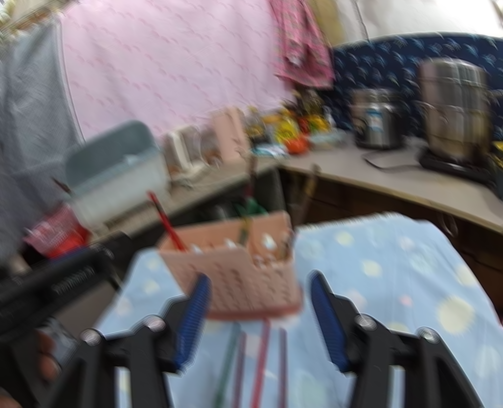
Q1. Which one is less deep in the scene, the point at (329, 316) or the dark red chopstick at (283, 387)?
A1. point at (329, 316)

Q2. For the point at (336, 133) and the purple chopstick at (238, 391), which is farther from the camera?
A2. point at (336, 133)

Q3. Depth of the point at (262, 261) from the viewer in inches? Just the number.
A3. 13.6

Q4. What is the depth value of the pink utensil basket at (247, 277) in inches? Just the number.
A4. 11.4

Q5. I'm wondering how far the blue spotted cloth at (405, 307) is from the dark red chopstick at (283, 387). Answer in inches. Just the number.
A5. 8.3

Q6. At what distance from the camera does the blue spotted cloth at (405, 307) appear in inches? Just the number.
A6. 10.1

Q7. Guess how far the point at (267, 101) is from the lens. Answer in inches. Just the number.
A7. 49.6

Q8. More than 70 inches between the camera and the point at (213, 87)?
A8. no

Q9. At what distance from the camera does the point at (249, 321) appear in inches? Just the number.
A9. 12.7

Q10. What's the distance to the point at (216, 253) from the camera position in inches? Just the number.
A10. 10.7

